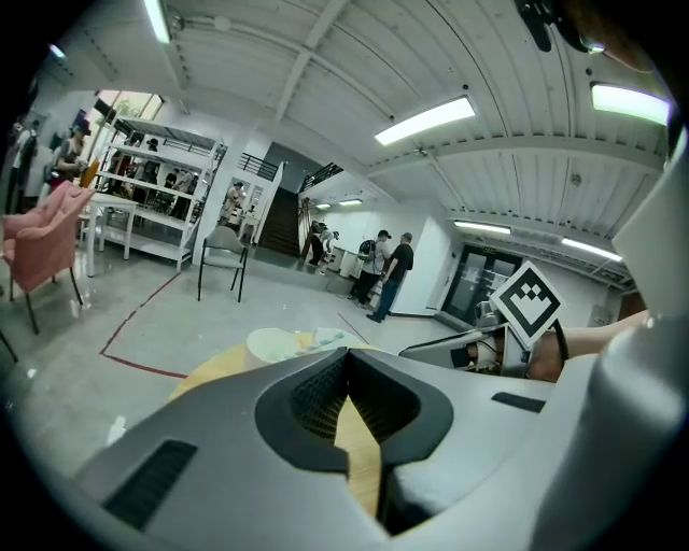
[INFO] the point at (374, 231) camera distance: 177 in.
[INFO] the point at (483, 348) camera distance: 5 in.
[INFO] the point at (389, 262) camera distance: 121 in.
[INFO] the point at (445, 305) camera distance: 186 in.
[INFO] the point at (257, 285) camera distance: 98 in.
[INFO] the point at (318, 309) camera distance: 100 in.
